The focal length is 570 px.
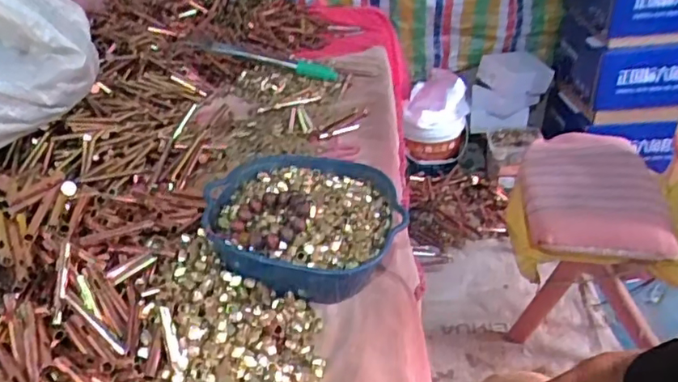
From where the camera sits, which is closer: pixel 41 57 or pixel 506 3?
pixel 41 57

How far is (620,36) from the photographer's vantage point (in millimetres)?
1540

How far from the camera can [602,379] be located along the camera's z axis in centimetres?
43.0

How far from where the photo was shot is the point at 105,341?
563 mm

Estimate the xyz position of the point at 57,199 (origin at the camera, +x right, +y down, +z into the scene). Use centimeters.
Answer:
(-33.8, 1.0, 68.4)

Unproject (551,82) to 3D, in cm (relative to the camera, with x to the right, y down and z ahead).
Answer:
(68.4, -35.1, 183.9)

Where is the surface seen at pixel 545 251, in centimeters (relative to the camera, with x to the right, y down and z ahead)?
(37.5, 10.9, 103.7)

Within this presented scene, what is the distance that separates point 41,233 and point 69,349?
0.131 meters

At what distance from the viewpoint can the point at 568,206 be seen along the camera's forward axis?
3.535 feet

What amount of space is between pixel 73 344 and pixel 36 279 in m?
0.087

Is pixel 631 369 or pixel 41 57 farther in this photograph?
pixel 41 57

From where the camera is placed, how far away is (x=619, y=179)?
3.834 ft

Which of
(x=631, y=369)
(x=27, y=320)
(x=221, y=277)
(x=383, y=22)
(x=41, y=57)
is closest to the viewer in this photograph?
(x=631, y=369)

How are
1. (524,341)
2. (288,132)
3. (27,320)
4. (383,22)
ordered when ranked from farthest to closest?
(383,22)
(524,341)
(288,132)
(27,320)

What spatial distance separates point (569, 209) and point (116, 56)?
3.060ft

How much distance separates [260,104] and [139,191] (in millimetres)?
369

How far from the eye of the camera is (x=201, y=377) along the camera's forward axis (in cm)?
52.5

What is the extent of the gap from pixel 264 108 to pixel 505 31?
42.61 inches

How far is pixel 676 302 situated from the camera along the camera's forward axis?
1264 mm

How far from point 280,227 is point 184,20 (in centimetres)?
90.9

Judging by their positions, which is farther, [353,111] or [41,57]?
[353,111]

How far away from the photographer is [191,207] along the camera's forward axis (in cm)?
81.8

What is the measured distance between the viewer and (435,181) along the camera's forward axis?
1.730 m
